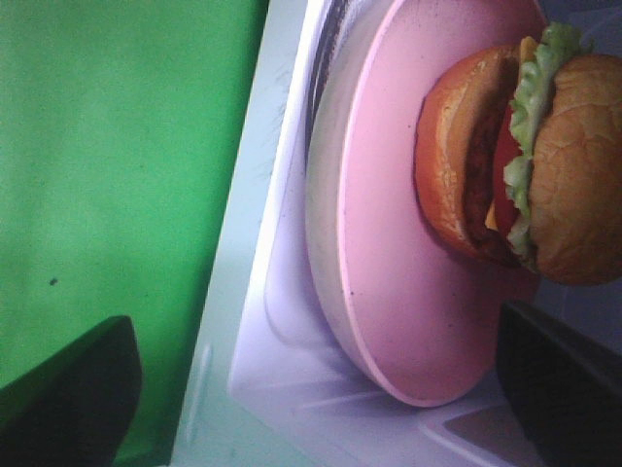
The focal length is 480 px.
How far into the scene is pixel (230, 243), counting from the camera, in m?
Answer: 0.201 metres
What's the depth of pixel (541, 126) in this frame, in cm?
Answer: 19.5 centimetres
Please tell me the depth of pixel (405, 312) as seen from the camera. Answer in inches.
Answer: 9.6 inches
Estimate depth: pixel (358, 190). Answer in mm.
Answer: 213 millimetres
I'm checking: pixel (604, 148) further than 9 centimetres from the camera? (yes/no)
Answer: Yes
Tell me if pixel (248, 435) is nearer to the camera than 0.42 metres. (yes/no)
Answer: Yes
